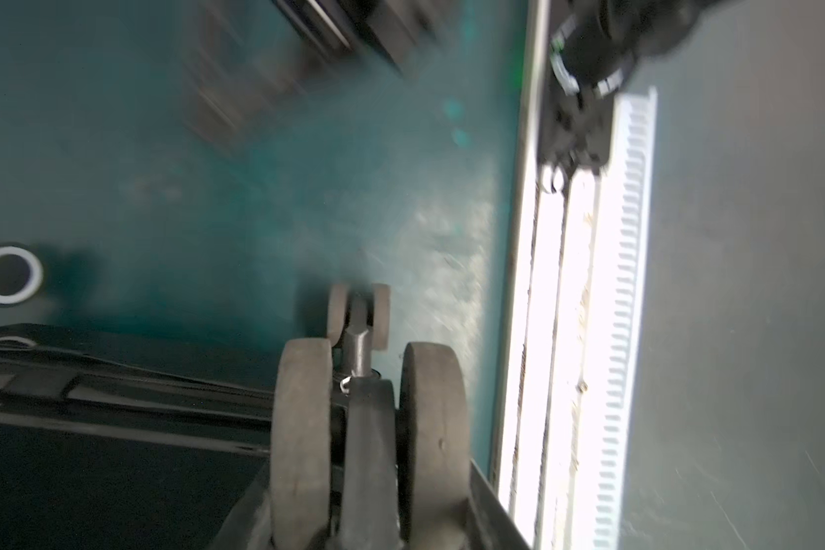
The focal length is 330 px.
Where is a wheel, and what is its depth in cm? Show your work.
Pixel: (445, 403)
Opposite edges: (407, 450), (469, 450)
Size in the image = 469 - 407 = 62 px
Physical size ≈ 1.4 cm
Distance from the camera = focal length * physical size / size in the image = 330 * 1.4 / 62 = 7.5 cm
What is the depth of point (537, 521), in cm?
34.6
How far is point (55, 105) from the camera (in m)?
0.313
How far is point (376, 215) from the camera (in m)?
0.332
